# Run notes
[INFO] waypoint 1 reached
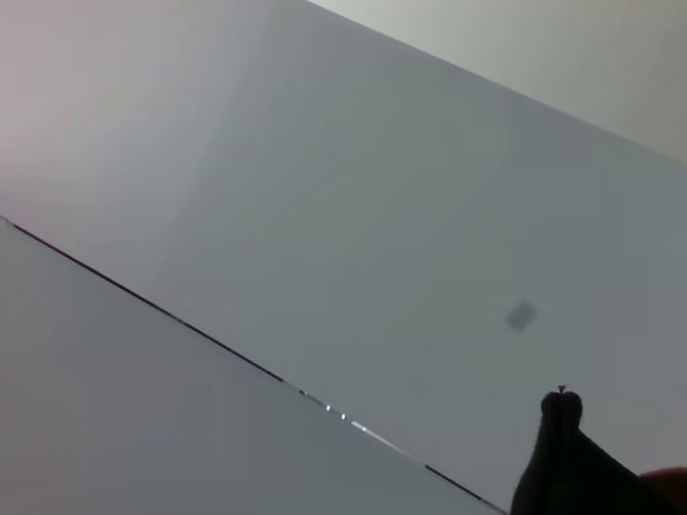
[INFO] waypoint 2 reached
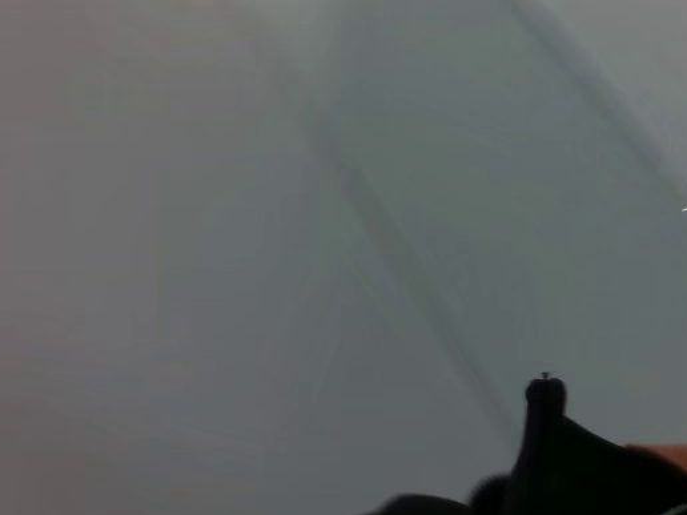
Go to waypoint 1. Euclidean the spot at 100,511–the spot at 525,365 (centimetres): 43.1
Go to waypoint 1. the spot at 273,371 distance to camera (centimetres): 93.4
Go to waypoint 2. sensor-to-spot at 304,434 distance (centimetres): 52.6
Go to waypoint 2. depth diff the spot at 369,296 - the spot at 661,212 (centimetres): -13.5
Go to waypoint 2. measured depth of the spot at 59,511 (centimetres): 46.7
